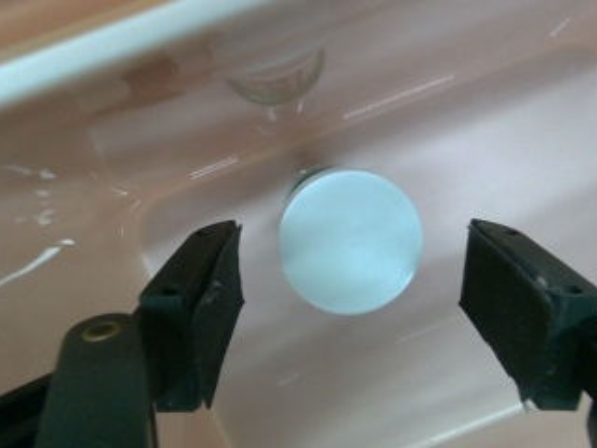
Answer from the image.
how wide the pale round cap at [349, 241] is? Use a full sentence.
From the image, the width of the pale round cap at [349, 241] is estimated at 0.039 metres.
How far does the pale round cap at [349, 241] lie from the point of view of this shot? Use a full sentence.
The pale round cap at [349, 241] has a depth from the camera of 0.109 metres.
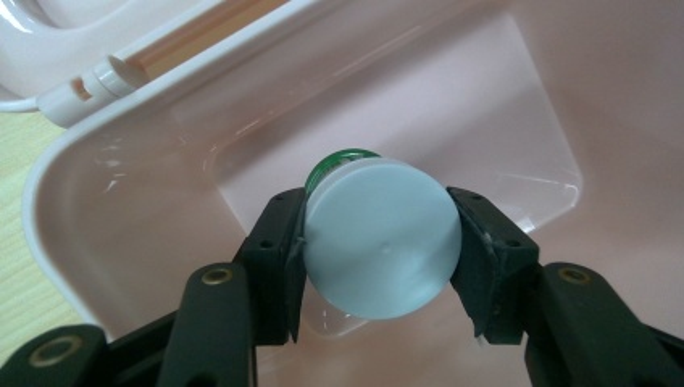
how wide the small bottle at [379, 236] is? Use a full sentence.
From the image, the width of the small bottle at [379, 236] is estimated at 0.041 metres.
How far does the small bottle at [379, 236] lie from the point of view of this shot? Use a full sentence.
The small bottle at [379, 236] has a depth from the camera of 0.089 metres.
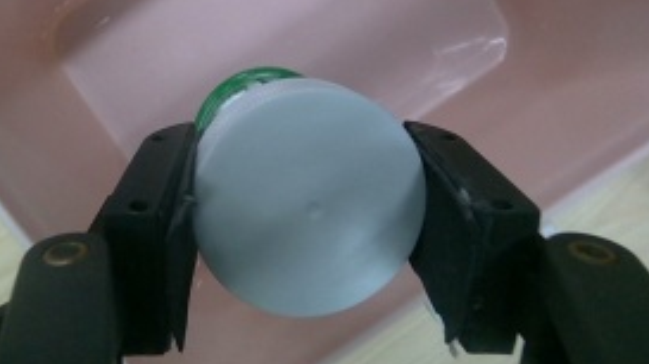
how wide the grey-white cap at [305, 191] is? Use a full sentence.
From the image, the width of the grey-white cap at [305, 191] is estimated at 0.040 metres.
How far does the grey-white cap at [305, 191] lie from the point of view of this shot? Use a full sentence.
The grey-white cap at [305, 191] has a depth from the camera of 0.089 metres.
